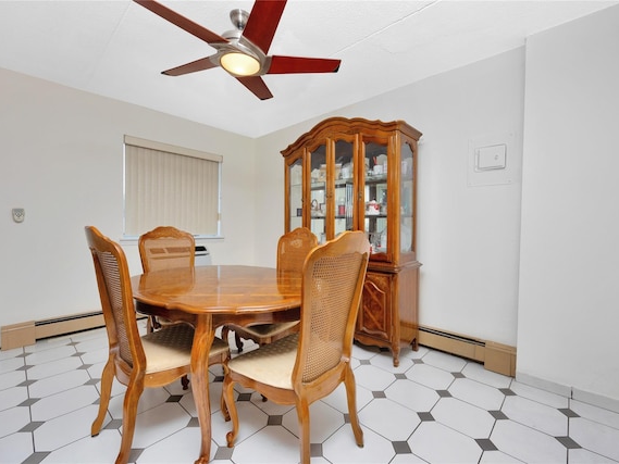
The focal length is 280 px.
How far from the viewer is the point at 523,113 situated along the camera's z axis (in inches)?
82.0

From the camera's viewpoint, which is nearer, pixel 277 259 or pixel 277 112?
pixel 277 259

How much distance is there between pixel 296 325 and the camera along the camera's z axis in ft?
6.35

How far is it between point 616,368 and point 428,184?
1.76 m

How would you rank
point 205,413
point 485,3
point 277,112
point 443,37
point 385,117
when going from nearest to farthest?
point 205,413 → point 485,3 → point 443,37 → point 385,117 → point 277,112

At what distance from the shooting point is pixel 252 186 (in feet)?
14.5

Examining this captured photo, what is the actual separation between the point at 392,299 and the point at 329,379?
1.19m

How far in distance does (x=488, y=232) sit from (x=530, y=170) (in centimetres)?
54

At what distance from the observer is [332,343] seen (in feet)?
4.19

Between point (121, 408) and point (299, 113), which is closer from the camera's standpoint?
point (121, 408)

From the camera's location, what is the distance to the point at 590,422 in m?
1.57

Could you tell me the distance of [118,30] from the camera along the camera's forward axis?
2.09 m

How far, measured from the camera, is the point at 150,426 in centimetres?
160

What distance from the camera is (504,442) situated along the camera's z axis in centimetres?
143

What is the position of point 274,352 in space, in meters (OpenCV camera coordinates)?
(-0.17, 0.62, 1.46)

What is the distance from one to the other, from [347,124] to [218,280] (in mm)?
1706

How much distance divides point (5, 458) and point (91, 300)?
193 cm

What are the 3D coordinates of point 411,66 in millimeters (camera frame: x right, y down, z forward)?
(891, -1430, 2432)

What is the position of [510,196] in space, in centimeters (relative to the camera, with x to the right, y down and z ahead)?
(157, -28, 216)

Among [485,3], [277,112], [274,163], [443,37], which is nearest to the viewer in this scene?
[485,3]

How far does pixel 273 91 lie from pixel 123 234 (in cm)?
228

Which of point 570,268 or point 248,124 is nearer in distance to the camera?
point 570,268

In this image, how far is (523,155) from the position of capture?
1.99 metres
